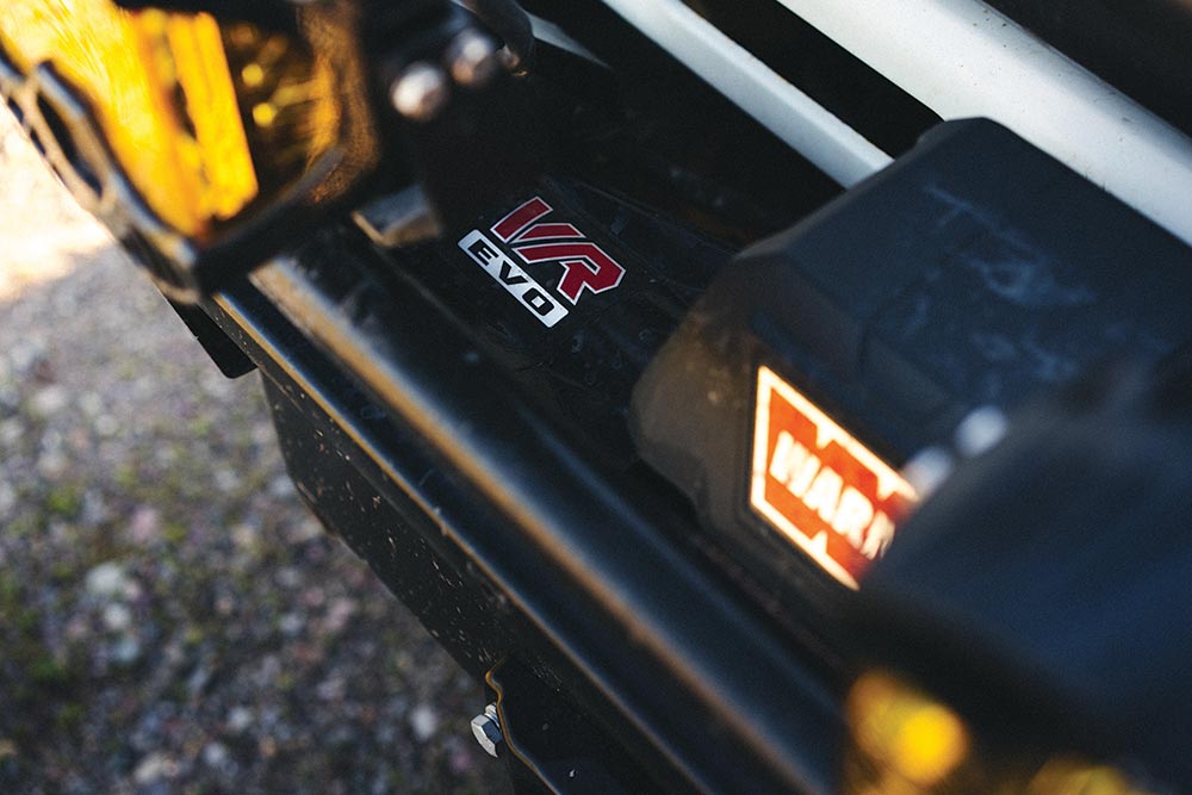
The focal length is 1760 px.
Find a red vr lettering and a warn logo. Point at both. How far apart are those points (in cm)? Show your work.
Red vr lettering: pixel (559, 250), depth ≈ 79.6 cm
Warn logo: pixel (821, 484), depth ≈ 61.8 cm
Offset across the image ≈ 13.6 cm
Depth offset = 79.6 − 61.8 = 17.8 cm
Total distance = √(offset across the image² + depth offset²) = √(13.6² + 17.8²) = 22.4 cm
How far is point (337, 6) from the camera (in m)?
0.56
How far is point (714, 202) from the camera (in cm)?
88.0
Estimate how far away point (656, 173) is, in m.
0.88
